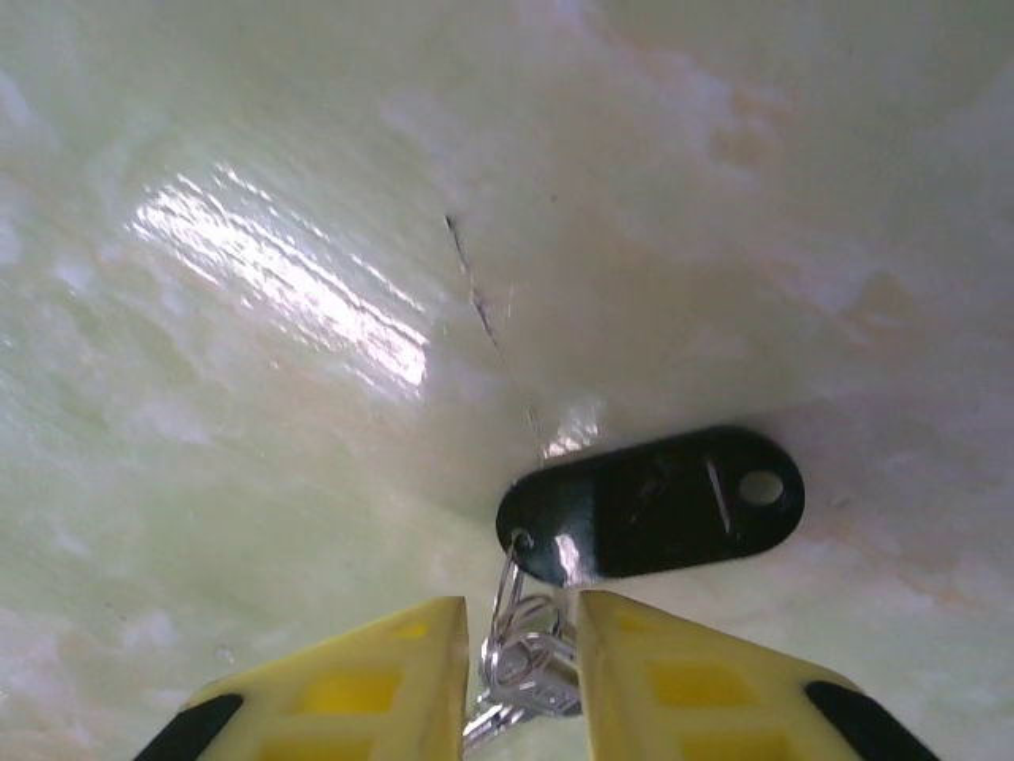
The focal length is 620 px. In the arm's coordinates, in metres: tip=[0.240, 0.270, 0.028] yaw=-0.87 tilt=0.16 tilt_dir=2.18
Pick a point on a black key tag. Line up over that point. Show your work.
Black key tag: pixel (713, 495)
Spot straight below the gripper: (535, 560)
Error right in the image ≈ 0.028 m
Error up in the image ≈ 0.016 m
Image right, in the arm's axes = (cos(yaw), sin(yaw)) = (cos(-0.87), sin(-0.87)) = (0.645, -0.764)
Image up, in the arm's axes = (-sin(yaw), cos(yaw)) = (0.764, 0.645)
Move = error right * image right + error up * image up = 0.028 * (0.645, -0.764) + 0.016 * (0.764, 0.645) = (0.030, -0.011) m
New position = tip + move = (0.240, 0.270) + (0.030, -0.011) = (0.270, 0.259) m
Length of the move = sqrt(0.030^2 + (-0.011)^2) = 0.032 m
Lined up before the move (within 0.02 m)? 0.032 >= 0.02, so no
